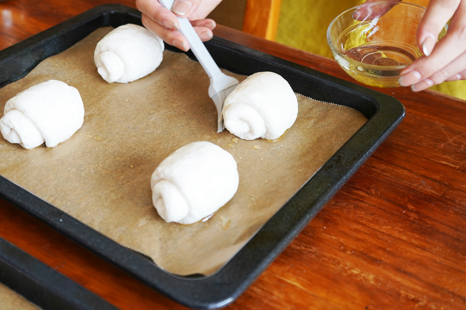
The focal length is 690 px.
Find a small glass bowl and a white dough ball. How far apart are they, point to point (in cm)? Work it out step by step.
Small glass bowl: pixel (376, 41), depth: about 61.4 cm
White dough ball: pixel (193, 182), depth: about 51.1 cm
Offset in the image plane: about 20.4 cm
Depth offset = 61.4 - 51.1 = 10.3 cm
Distance = sqrt(offset in the image plane^2 + depth offset^2) = sqrt(20.4^2 + 10.3^2) = 22.9 cm
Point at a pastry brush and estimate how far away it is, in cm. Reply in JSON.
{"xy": [188, 32], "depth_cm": 63.5}
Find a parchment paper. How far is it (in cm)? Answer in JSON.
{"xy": [137, 149], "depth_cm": 58.9}
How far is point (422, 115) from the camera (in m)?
0.62
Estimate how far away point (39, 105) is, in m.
0.58
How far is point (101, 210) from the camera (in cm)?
52.7
